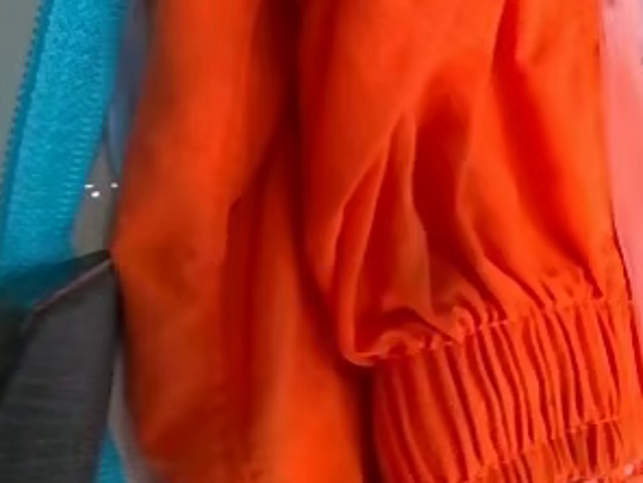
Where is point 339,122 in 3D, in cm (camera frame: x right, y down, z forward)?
(0.2, -1.3, 9.5)

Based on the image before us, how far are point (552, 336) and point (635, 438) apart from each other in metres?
0.025

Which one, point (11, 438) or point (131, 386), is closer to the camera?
point (11, 438)

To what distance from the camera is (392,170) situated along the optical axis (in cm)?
10.3

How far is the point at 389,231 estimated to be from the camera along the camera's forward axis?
10.6 centimetres

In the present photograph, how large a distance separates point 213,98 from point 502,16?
4.3 cm

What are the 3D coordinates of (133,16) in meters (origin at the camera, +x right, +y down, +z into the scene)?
(-0.020, -0.024, 0.091)

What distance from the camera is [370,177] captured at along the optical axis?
0.099m

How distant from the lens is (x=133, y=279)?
9.3 centimetres

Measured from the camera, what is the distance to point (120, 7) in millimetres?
90

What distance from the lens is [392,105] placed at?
0.318 ft

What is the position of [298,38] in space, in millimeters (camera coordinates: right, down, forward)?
(-3, -23, 95)

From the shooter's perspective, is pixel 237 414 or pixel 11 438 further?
pixel 237 414

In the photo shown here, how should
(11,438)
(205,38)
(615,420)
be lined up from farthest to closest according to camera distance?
(615,420) → (205,38) → (11,438)

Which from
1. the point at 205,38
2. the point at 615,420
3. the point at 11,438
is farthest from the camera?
the point at 615,420

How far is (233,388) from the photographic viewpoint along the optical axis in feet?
0.323

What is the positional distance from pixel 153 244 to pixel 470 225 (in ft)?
0.140

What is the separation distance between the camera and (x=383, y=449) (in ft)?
0.355

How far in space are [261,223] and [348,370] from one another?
0.023 metres

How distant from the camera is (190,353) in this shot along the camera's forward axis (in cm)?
9.5

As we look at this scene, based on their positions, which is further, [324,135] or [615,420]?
[615,420]

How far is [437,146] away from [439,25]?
0.052 feet
